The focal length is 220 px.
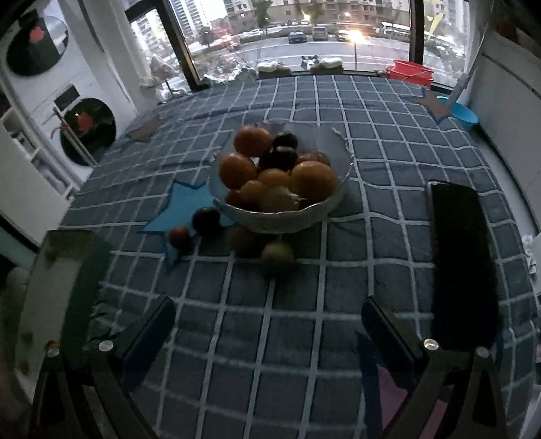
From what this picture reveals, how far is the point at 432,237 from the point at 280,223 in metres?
0.139

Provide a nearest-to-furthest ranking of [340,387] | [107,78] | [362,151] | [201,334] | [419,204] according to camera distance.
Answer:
1. [340,387]
2. [201,334]
3. [419,204]
4. [362,151]
5. [107,78]

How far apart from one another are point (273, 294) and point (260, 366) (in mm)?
57

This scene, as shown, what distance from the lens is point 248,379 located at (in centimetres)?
12.7

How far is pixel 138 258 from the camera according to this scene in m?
0.210

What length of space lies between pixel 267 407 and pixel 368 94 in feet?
1.500

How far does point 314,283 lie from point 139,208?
0.239 meters

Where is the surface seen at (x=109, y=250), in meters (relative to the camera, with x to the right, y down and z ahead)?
(-0.205, 0.036, 0.225)

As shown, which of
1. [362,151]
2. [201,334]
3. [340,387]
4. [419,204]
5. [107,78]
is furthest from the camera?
[107,78]

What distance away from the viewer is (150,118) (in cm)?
46.1

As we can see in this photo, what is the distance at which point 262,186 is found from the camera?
169 millimetres

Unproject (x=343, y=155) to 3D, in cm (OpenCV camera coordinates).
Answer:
(6.2, -5.5, 17.7)

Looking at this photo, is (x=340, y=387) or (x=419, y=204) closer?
(x=340, y=387)

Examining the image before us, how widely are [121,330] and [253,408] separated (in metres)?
0.148

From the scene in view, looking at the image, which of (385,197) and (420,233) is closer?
(420,233)

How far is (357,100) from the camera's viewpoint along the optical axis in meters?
0.318

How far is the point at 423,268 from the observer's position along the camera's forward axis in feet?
0.486

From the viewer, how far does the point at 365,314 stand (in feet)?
0.314

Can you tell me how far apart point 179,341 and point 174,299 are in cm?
3.9

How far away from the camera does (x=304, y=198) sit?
158 mm

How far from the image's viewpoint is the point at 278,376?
126mm

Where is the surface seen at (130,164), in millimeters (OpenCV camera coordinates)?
(-258, -105, 342)

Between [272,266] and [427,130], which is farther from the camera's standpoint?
[427,130]
